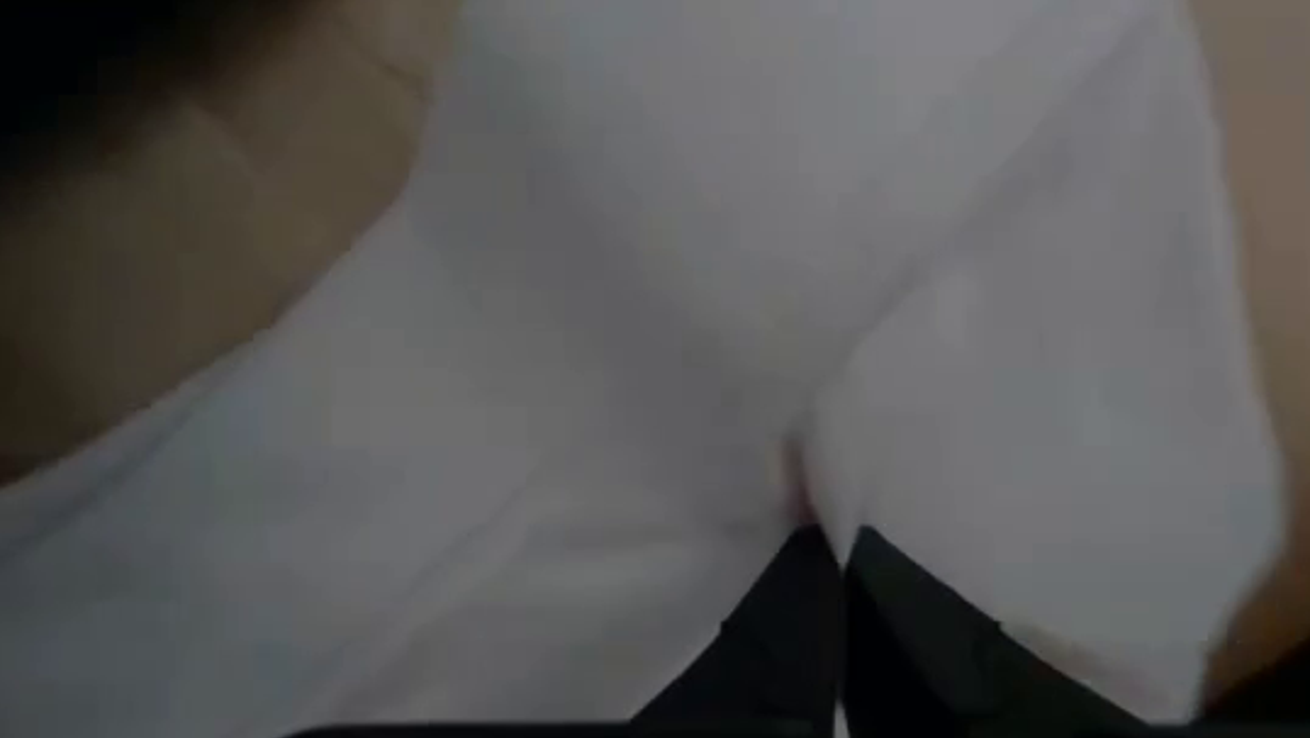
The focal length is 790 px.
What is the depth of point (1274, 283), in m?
0.12
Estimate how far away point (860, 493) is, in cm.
12.3
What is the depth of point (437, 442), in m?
0.12
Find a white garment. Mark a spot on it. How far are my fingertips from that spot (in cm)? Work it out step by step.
Where the fingertips would meet: at (840, 554), depth: about 10.9 cm
White garment: at (816, 208), depth: about 11.2 cm
Ahead = object depth - fingertip depth = 11.2 - 10.9 = 0.3 cm
Right of the fingertips: about -0.3 cm
Down from the fingertips: about -4.9 cm
Distance = sqrt(ahead^2 + right^2 + down^2) = sqrt(0.3^2 + (-0.3)^2 + (-4.9)^2) = 4.9 cm
